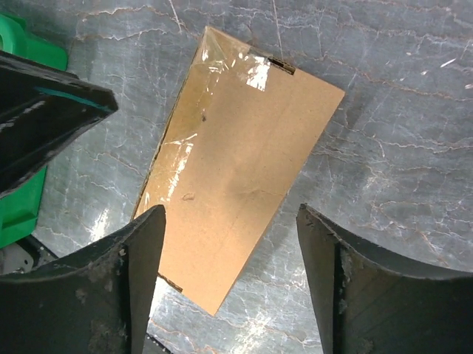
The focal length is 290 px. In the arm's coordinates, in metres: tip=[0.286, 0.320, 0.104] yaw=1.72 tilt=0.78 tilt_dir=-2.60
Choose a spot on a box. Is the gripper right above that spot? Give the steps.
Box: at (250, 114)
Spot straight below the gripper: (252, 195)
Error right in the picture ≈ 0.000 m
Error up in the picture ≈ 0.051 m
Picture right, in the arm's axes = (cos(yaw), sin(yaw)) = (cos(1.72), sin(1.72)) = (-0.149, 0.989)
Picture up, in the arm's axes = (-sin(yaw), cos(yaw)) = (-0.989, -0.149)
Move = error right × picture right + error up × picture up = 0.000 × (-0.149, 0.989) + 0.051 × (-0.989, -0.149) = (-0.050, -0.008) m
New position = tip + move = (0.286, 0.320) + (-0.050, -0.008) = (0.236, 0.312) m
Distance to move = √((-0.050)² + (-0.008)²) = 0.051 m
Lined up (within 0.02 m)? 0.051 ≥ 0.02, so no
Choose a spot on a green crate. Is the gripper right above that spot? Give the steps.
Green crate: at (20, 206)
Spot straight below the gripper: (252, 195)
Error right in the picture ≈ -0.260 m
Error up in the picture ≈ -0.038 m
Picture right, in the arm's axes = (cos(yaw), sin(yaw)) = (cos(1.72), sin(1.72)) = (-0.149, 0.989)
Picture up, in the arm's axes = (-sin(yaw), cos(yaw)) = (-0.989, -0.149)
Move = error right × picture right + error up × picture up = -0.260 × (-0.149, 0.989) + (-0.038) × (-0.989, -0.149) = (0.076, -0.251) m
New position = tip + move = (0.286, 0.320) + (0.076, -0.251) = (0.362, 0.069) m
Distance to move = √(0.076² + (-0.251)²) = 0.262 m
Lined up (within 0.02 m)? 0.262 ≥ 0.02, so no
